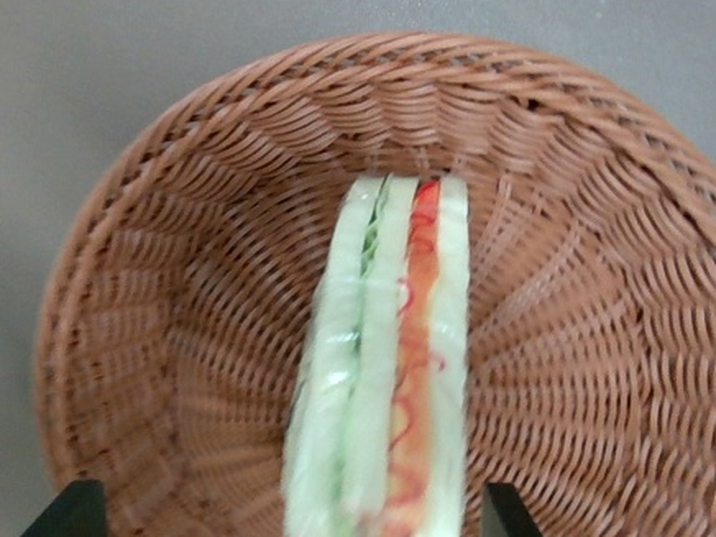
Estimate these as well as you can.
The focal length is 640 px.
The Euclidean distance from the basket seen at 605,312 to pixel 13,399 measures 29.2 cm.
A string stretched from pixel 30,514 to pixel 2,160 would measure 18.8 cm.
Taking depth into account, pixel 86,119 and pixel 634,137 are 23.2 cm apart.
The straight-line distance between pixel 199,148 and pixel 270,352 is 9.7 cm.
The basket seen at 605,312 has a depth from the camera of 27.1 cm.
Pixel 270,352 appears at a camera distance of 28.5 cm.
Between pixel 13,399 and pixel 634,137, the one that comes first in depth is pixel 634,137.
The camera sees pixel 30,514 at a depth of 33.5 cm.
